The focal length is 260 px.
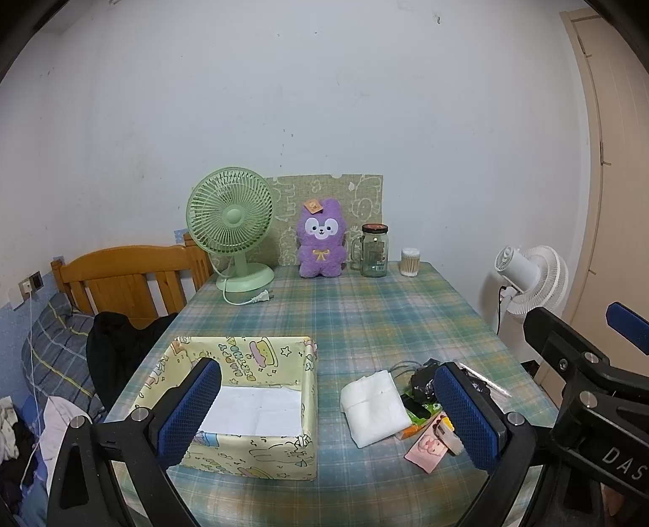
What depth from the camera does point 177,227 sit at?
765mm

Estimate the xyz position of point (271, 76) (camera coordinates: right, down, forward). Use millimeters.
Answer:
(-159, -569, 616)

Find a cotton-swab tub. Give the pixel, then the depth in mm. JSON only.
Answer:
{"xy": [410, 263], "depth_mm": 708}

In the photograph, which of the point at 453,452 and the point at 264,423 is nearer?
the point at 453,452

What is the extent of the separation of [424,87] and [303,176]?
48.9 centimetres

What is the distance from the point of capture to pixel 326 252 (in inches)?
27.88

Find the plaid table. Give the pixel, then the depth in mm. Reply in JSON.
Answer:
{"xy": [344, 320], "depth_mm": 522}

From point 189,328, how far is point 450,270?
2.738 feet

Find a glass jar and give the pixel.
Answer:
(374, 251)

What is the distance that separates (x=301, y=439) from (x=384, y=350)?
0.28m

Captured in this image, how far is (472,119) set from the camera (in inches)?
26.14

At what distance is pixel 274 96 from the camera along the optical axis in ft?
2.11

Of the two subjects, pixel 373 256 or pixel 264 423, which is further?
pixel 373 256

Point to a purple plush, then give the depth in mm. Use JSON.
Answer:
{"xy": [321, 240], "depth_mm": 705}

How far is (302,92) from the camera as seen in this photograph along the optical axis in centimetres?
64.2

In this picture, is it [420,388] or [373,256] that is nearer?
[420,388]

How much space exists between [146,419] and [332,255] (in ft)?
2.18

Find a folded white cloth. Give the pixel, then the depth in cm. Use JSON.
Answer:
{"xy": [374, 406], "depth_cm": 27.3}

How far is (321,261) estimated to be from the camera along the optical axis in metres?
0.71

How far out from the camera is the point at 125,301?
81.9 cm

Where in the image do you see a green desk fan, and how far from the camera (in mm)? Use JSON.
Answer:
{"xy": [233, 228], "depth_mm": 567}

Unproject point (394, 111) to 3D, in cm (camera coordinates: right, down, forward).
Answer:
(20.9, -46.7, 66.8)

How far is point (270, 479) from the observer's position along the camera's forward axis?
207 mm
